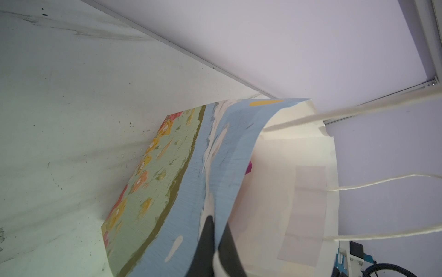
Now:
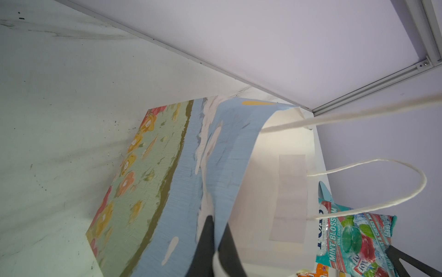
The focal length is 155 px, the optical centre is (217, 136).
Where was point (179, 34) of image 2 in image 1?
[195, 39]
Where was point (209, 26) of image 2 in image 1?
[226, 33]
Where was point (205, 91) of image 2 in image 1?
[217, 96]
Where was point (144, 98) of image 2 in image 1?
[159, 101]
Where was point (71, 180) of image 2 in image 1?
[86, 180]
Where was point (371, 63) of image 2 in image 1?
[381, 79]
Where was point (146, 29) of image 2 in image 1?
[163, 32]
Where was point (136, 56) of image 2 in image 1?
[153, 58]
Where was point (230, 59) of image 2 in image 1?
[242, 66]
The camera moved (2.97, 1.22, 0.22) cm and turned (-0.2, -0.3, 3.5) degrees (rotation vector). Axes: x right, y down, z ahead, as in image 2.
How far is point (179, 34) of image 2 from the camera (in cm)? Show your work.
In image 1: (195, 39)
Lens distortion: small, but non-square pixels can throw off triangulation
Depth: about 42.3 cm
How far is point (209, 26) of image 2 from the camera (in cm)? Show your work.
In image 1: (226, 33)
Lens distortion: small, but non-square pixels can throw off triangulation
Depth: about 40.5 cm
